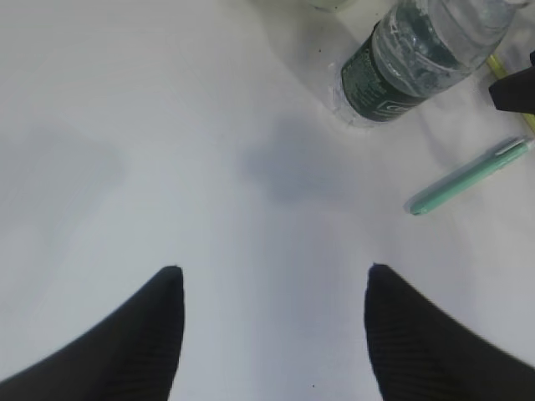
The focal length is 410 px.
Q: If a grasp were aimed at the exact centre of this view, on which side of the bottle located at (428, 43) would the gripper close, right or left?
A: Left.
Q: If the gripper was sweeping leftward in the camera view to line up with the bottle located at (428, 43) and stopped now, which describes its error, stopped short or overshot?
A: Overshot.
